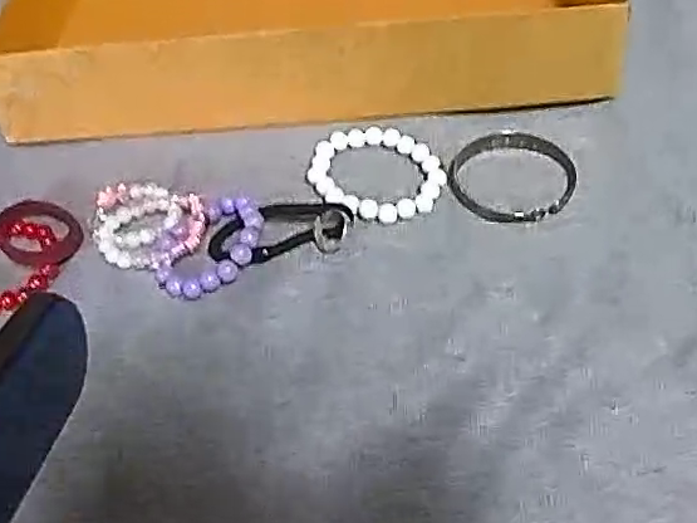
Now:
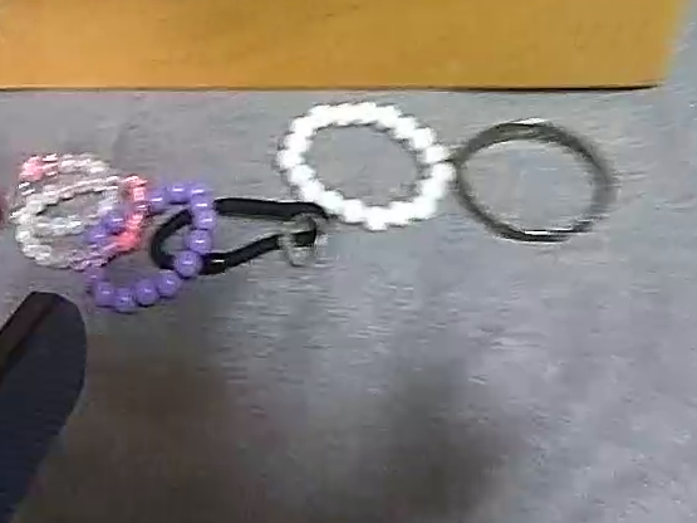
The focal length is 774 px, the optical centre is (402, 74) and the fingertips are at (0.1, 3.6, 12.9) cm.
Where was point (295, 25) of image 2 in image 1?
[310, 72]
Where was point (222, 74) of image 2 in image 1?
[254, 114]
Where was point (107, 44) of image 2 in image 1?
[157, 97]
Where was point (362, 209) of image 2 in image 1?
[376, 207]
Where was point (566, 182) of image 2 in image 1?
[542, 177]
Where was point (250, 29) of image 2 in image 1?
[274, 77]
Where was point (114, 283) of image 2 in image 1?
[183, 277]
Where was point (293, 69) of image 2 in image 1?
[312, 106]
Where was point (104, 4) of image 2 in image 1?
[152, 65]
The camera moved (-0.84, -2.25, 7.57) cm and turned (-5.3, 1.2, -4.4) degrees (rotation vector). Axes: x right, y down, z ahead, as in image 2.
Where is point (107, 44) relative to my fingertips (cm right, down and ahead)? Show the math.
In image 1: (157, 97)
Lens distortion: large, but it mostly cancels out here
With the camera's turn undone = (157, 97) rotated by (5.3, -1.2, 4.4) degrees = (140, 6)
Shift in y = 6 - 44 = -38 px
Pixels from centre = 6 - 74 = -68 px
Depth = (focal length × move down - pixels from centre × move ahead) / shift = (774 × (-2.25) - (-68) × 7.57) / (-38) = (-1741.5 - (-514.76)) / (-38) = -1226.74 / (-38) = 32.3 cm
Right of the camera ≈ -13.0 cm
Down from the camera ≈ -1.3 cm
Offset = (right, down, depth) - fingertips = (-13.0, -1.3, 32.3) - (0.1, 3.6, 12.9) = (-13.1, -4.9, 19.4) cm
Is that point where the fingertips would close? no
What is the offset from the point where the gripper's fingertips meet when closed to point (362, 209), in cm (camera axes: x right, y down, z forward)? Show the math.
In image 1: (376, 207)
Lens distortion: small
With the camera's turn undone = (376, 207) rotated by (5.3, -1.2, 4.4) degrees = (353, 131)
Shift in y = 131 - 209 = -78 px
Pixels from centre = 131 - 74 = 57 px
Depth = (focal length × move down - pixels from centre × move ahead) / shift = (774 × (-2.25) - 57 × 7.57) / (-78) = (-1741.5 - 431.49) / (-78) = -2172.99 / (-78) = 27.9 cm
Right of the camera = (x - centre x) × depth / focal length = (362 - 402) × 27.9 / 774 = -1.4 cm
Down from the camera = (y - centre y) × depth / focal length = (209 - 74) × 27.9 / 774 = 4.9 cm
Offset = (right, down, depth) - fingertips = (-1.4, 4.9, 27.9) - (0.1, 3.6, 12.9) = (-1.5, 1.3, 15.0) cm
Is that point where the fingertips would close? no
